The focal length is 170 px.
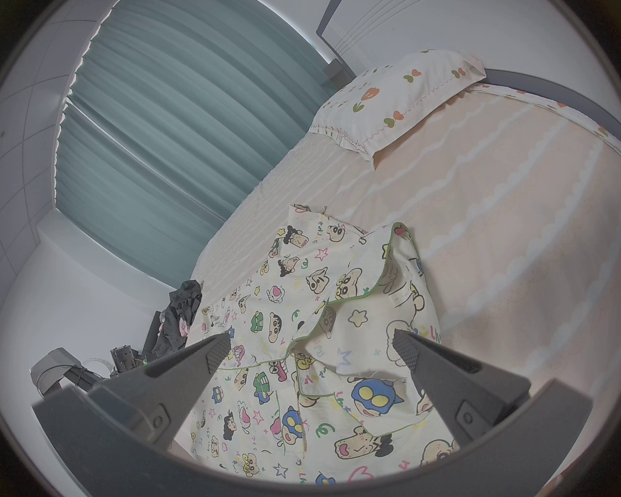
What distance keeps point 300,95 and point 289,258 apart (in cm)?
141.8

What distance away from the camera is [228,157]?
129.2 centimetres

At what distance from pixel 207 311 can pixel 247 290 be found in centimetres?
28.3

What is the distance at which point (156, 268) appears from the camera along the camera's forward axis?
6.303 feet

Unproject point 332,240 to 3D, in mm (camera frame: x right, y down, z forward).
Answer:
(36, -13, 283)

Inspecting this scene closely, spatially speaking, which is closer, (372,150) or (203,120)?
(372,150)

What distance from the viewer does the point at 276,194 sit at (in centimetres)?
71.3

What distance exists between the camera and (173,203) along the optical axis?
144.8cm

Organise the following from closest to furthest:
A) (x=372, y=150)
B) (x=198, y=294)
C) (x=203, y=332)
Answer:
(x=372, y=150) < (x=203, y=332) < (x=198, y=294)

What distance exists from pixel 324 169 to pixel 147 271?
2841 millimetres

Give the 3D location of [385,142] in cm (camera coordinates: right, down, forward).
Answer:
(14.8, -20.8, 29.6)

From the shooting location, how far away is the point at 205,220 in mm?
1628

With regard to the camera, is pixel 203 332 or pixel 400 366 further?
pixel 203 332

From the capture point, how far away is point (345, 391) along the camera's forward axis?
0.483 feet

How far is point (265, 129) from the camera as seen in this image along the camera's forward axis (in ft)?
3.97

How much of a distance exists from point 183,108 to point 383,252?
1725mm

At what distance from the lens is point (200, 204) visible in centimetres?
151.2

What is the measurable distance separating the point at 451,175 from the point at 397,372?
254 mm

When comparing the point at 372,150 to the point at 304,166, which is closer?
the point at 372,150

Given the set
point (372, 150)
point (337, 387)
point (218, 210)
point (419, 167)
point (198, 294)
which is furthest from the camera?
point (218, 210)

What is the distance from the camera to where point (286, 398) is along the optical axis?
0.624 feet

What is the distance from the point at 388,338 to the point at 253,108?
1580 millimetres

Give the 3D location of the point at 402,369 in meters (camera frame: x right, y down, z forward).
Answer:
(0.085, 0.112, 0.130)
